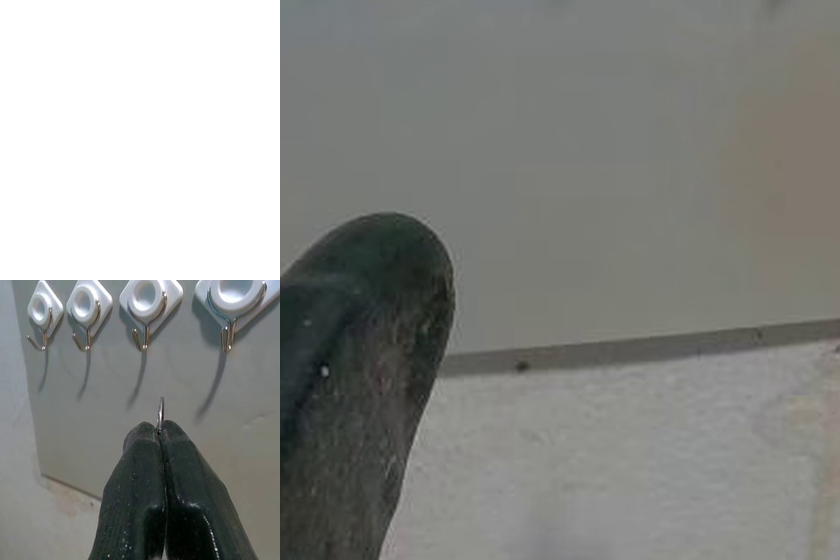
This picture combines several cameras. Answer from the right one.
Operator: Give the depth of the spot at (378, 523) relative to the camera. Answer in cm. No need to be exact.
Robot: Estimated at 9 cm.
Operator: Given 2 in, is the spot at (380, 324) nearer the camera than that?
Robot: no
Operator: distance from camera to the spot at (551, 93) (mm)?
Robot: Roughly 235 mm.
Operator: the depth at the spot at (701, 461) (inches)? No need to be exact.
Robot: It's about 12 in away.
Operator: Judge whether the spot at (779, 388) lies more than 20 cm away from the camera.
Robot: yes
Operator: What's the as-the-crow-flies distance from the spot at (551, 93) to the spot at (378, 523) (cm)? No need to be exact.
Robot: Approximately 17 cm.
